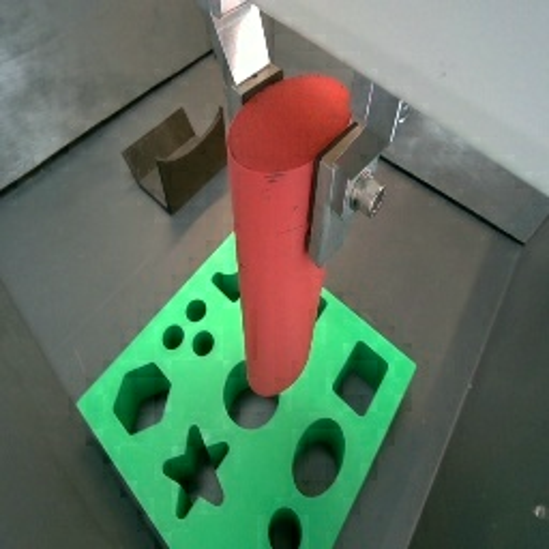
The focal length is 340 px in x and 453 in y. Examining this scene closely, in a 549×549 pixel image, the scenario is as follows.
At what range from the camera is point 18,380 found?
0.33 meters

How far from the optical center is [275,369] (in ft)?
0.66

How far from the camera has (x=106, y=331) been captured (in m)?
0.40

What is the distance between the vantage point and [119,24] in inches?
24.10

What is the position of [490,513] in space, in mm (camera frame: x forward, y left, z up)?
(244, -163, -130)

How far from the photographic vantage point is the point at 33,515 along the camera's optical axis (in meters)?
0.25

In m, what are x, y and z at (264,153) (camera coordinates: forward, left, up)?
(0.120, 0.001, 0.033)

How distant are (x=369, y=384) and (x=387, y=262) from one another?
0.14m

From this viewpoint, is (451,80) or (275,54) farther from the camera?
(275,54)

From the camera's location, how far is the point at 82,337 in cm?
39.7

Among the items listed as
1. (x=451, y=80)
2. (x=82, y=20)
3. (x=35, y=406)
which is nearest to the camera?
(x=451, y=80)

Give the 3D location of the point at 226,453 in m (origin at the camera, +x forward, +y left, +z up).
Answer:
(0.301, 0.038, -0.119)

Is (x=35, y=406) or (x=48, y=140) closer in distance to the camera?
(x=35, y=406)

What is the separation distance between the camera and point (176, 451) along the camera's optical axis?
28.8 cm

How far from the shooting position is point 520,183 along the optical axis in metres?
0.46

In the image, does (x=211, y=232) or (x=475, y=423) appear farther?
(x=211, y=232)

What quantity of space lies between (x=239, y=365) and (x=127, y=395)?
11.3 centimetres

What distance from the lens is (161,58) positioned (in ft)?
2.15

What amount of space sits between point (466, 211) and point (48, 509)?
559mm

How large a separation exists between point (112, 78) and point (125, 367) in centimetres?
45.8

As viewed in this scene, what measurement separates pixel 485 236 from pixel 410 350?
0.636 feet

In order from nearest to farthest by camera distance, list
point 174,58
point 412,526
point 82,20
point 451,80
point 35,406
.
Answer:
point 451,80 < point 412,526 < point 35,406 < point 82,20 < point 174,58

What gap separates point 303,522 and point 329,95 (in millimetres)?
237
